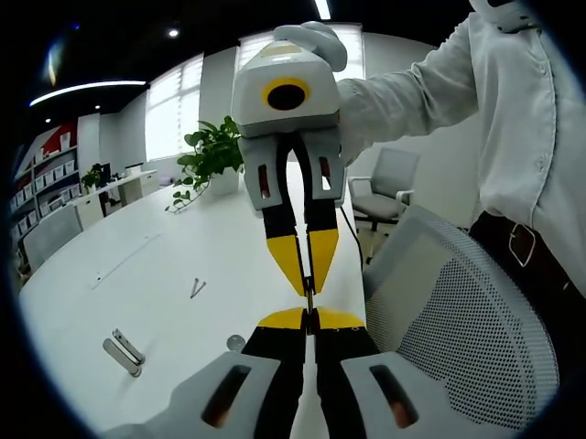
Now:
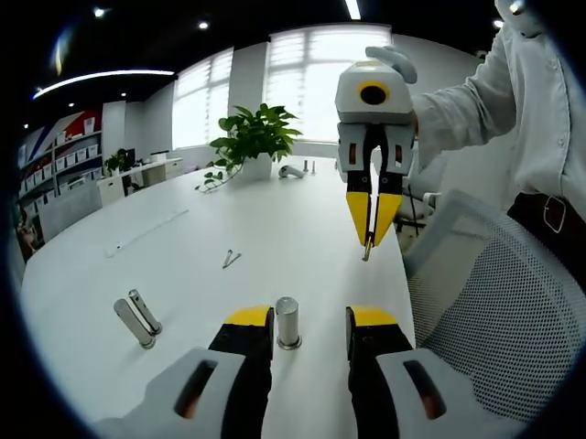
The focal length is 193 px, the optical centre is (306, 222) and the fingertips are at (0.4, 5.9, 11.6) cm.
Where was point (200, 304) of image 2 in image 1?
[175, 334]
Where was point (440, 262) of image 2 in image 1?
[399, 281]
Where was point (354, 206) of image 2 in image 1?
[280, 255]
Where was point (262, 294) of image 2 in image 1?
[226, 323]
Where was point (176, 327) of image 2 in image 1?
[157, 357]
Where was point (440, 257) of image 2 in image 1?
[400, 277]
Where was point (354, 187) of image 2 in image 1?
[275, 230]
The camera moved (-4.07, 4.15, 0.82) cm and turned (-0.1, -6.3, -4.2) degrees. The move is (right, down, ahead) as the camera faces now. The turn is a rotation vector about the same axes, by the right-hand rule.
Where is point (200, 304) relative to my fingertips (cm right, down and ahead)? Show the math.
Same point in image 1: (175, 334)
Lens distortion: too large to triangulate
Depth: about 21.0 cm
Right of the camera: about -13.9 cm
Down from the camera: about 10.7 cm
Offset = (right, down, depth) - fingertips = (-13.9, 10.7, 21.0) - (0.4, 5.9, 11.6) = (-14.3, 4.8, 9.4) cm
Is that point where the fingertips would close? no
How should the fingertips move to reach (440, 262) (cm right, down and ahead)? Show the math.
Same point in image 1: (399, 281)
Lens distortion: large, but it mostly cancels out here
With the camera's turn undone = (399, 281) rotated by (0.1, 6.3, 4.2) degrees = (422, 292)
Parallax in y = 292 - 262 = 30 px
Pixels from centre = 292 - 222 = 70 px
Depth = (focal length * move down - pixels from centre * move ahead) / parallax = (193 * 4.15 - 70 * 0.82) / 30 = (800.95 - 57.4) / 30 = 743.55 / 30 = 24.8 cm
Right of the camera: about 21.3 cm
Down from the camera: about 6.3 cm
Offset = (right, down, depth) - fingertips = (21.3, 6.3, 24.8) - (0.4, 5.9, 11.6) = (20.9, 0.4, 13.2) cm
Is that point where the fingertips would close? no
